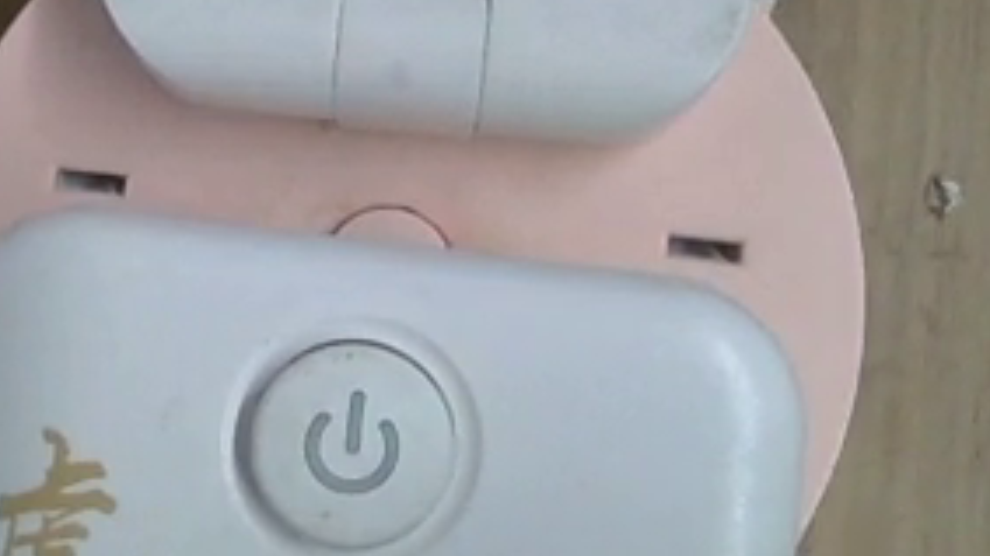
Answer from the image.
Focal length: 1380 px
A box must be placed so both the pink round socket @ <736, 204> and the power button @ <355, 431> are to its left in the image. Which one should it sit just beside, the power button @ <355, 431> or the pink round socket? Answer: the pink round socket
Which edge of the photo, right or left, is the pink round socket nearer to? Answer: right
If the power button @ <355, 431> were picked up and set down right beside the pink round socket, would it have moved mostly toward the camera or away from the camera? Answer: away from the camera
If someone said the pink round socket is farther from the camera than the power button @ <355, 431>, would they be wrong or right? Answer: right
A caption banner slides in from one edge of the photo. From which edge, top or bottom, must it come to cover the pink round socket before the power button @ <355, 431>? Answer: top
